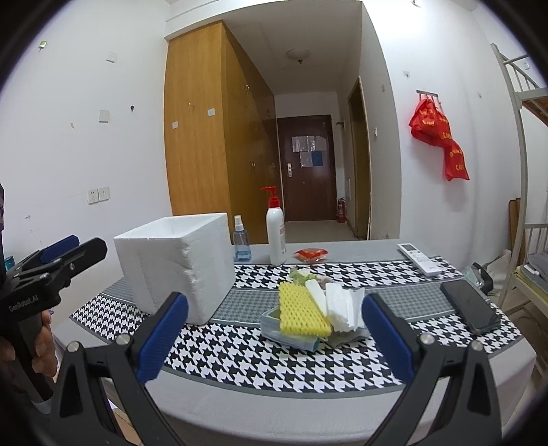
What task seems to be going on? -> Picking up items from a table
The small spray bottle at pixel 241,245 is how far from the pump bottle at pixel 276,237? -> 11.4 cm.
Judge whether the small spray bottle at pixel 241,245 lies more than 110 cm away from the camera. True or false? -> False.
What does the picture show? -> A gripper with blue fingertips faces a table with a checkered border, holding a white bin, bottles, cloths and other items, in a white-walled room with a wooden wardrobe and a door.
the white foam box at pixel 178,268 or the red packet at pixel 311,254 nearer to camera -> The white foam box.
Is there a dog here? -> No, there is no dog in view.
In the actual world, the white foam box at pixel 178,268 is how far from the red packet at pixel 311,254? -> 34.0 cm.
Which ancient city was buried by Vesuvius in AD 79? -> Pompeii was buried by the eruption of Vesuvius in AD 79.
